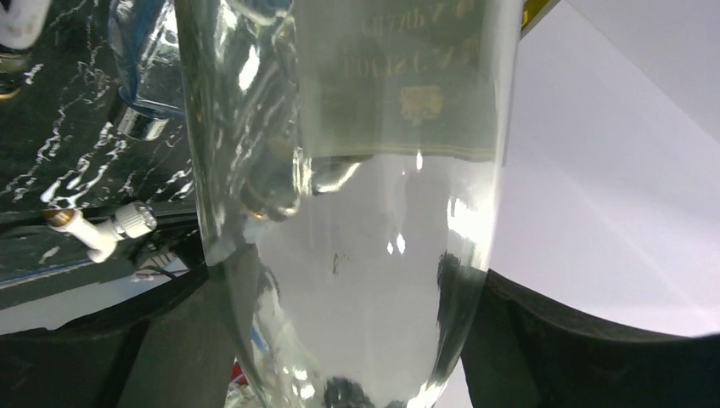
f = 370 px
| distance camera to the point at <680, 228> | 70.5 centimetres |
| d(the point at <202, 313>, the point at <98, 218>) | 38.3 centimetres |
| the point at <35, 205> observed depth | 31.1 centimetres |
| sensor-to-point at <41, 130> distance | 26.0 centimetres |
